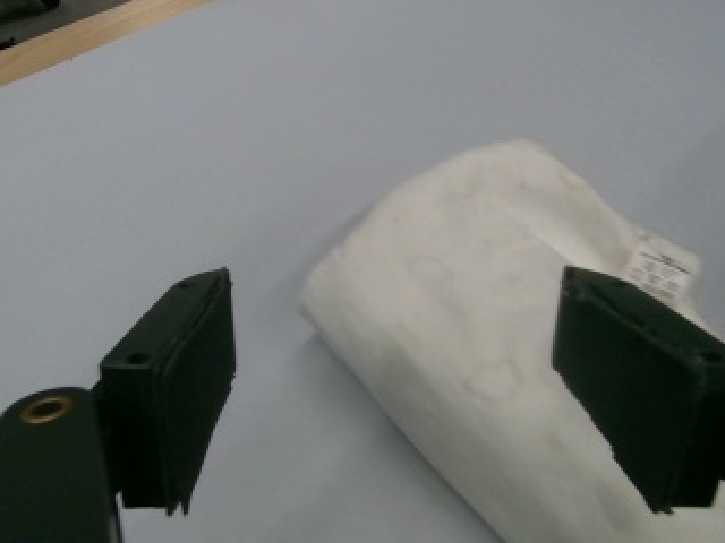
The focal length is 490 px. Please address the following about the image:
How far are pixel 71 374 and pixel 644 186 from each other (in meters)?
0.277

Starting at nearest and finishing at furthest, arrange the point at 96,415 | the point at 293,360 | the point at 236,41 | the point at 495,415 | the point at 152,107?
1. the point at 96,415
2. the point at 495,415
3. the point at 293,360
4. the point at 152,107
5. the point at 236,41

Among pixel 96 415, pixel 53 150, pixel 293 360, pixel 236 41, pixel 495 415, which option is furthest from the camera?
pixel 236 41

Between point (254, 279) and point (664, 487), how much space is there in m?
0.172

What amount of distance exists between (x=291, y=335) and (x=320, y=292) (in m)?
0.032

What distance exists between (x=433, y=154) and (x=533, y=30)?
0.150 metres

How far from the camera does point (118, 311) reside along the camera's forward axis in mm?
208

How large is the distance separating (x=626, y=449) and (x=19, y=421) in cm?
9.2

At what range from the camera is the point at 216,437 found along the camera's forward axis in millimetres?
176

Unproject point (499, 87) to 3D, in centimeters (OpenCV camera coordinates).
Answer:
(8.3, -11.2, 30.1)

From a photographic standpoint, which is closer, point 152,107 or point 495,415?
point 495,415

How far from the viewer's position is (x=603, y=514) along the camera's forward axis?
0.115 metres

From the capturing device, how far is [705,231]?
0.233 metres

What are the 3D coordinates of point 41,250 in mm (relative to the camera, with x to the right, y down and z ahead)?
(-153, -10, 228)

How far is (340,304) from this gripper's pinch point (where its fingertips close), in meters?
0.061

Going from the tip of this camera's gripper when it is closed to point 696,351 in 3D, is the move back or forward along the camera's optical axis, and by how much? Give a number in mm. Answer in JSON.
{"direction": "back", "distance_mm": 41}

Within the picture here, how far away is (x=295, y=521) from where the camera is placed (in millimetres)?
160

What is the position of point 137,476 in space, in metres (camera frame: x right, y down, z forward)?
(-0.032, 0.029, 0.068)

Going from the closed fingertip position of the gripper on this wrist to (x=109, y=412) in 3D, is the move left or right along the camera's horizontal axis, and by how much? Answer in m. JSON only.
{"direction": "left", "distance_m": 0.040}

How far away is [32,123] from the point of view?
286mm

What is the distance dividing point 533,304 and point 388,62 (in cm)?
21.6

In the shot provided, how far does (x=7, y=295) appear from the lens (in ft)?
0.698

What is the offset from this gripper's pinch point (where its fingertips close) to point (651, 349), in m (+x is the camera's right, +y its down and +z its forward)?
(0.040, 0.005, -0.036)

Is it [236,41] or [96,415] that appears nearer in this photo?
[96,415]

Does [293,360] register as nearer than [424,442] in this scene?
No

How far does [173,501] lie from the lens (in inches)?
2.74

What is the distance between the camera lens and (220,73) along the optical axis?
31.4 cm
